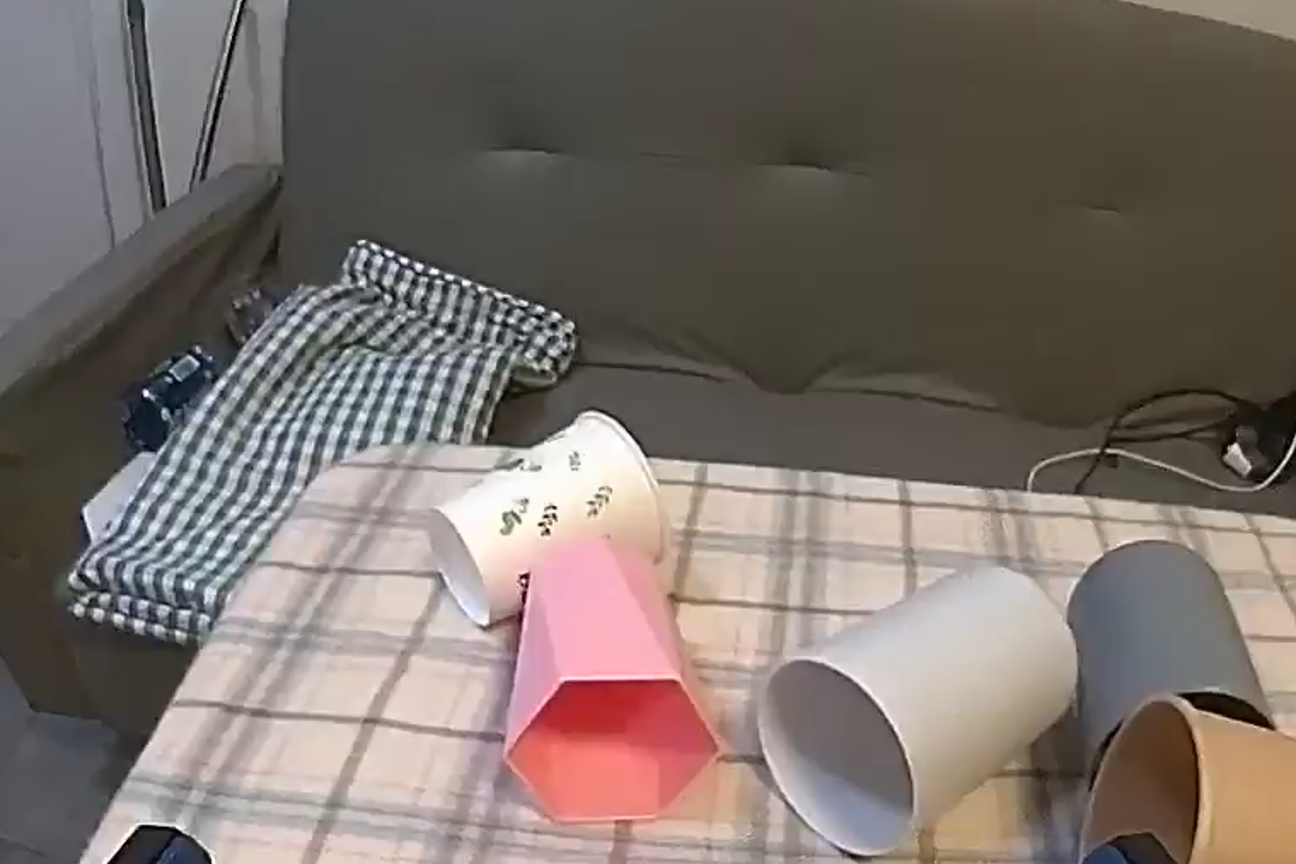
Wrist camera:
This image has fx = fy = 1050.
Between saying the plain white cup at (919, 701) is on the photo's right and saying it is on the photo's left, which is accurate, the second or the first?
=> The first
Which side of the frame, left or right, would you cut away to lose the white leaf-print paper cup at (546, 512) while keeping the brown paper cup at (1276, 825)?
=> Left
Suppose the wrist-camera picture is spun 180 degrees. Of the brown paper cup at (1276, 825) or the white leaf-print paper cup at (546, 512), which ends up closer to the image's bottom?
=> The white leaf-print paper cup
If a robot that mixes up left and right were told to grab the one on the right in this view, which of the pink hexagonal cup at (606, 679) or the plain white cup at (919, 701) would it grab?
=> The pink hexagonal cup
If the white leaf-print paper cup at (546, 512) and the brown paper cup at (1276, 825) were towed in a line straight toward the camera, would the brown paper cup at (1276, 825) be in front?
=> Yes
